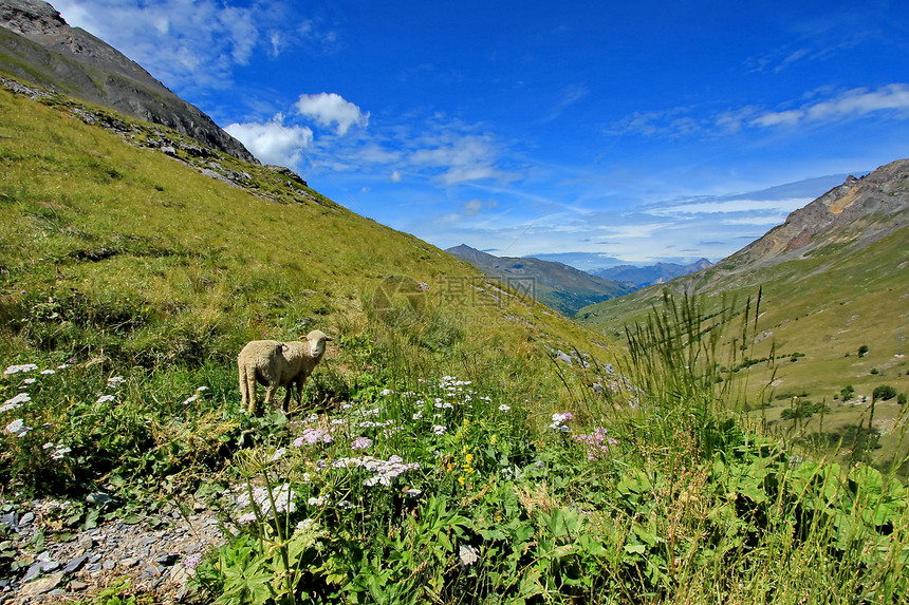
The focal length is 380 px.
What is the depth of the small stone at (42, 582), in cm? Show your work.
Opposite edges: (20, 594), (64, 575)
Actual size ~ 30.7 cm
Size in the image = sqrt((64 - 20)**2 + (594 - 575)**2) = 48 px
Distance = focal length * actual size / size in the image = 380 * 30.7 / 48 = 243.0 cm
